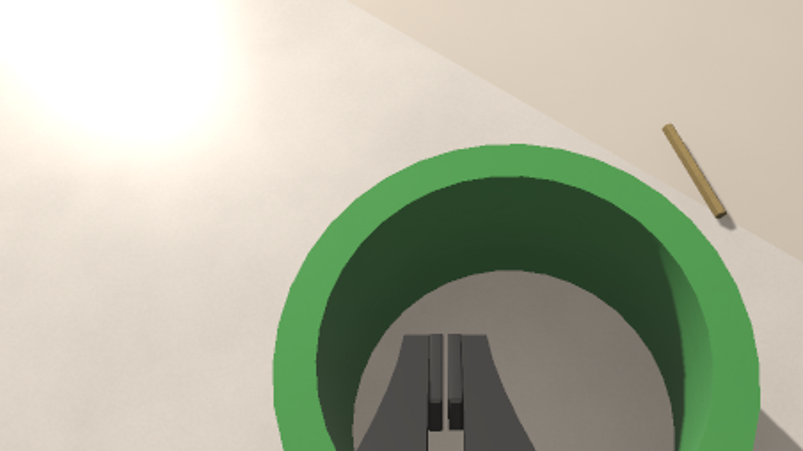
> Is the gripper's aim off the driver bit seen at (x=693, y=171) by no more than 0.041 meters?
No
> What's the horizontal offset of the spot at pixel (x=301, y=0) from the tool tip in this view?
4.8 centimeters left, approximately.
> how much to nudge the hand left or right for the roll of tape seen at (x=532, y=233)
About 2.1 centimeters right.
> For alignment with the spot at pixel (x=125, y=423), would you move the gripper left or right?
Left, as far as I can tell.
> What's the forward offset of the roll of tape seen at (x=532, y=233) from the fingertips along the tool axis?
Still 5.6 centimeters.
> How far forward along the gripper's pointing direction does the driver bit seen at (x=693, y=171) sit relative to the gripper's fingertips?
The driver bit seen at (x=693, y=171): 8.7 centimeters.
